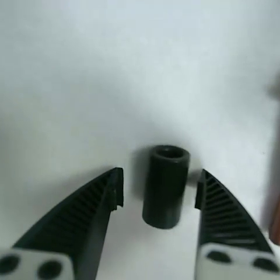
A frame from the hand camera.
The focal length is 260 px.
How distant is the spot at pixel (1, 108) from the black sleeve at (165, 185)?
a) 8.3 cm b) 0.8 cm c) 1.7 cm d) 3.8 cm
a) 8.3 cm
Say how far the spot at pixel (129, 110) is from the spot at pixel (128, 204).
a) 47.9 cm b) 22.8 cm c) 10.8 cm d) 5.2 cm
d) 5.2 cm
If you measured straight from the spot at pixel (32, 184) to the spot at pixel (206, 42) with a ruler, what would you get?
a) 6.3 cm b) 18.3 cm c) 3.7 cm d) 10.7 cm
d) 10.7 cm
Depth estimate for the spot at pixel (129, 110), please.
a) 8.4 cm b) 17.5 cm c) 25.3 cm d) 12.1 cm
d) 12.1 cm
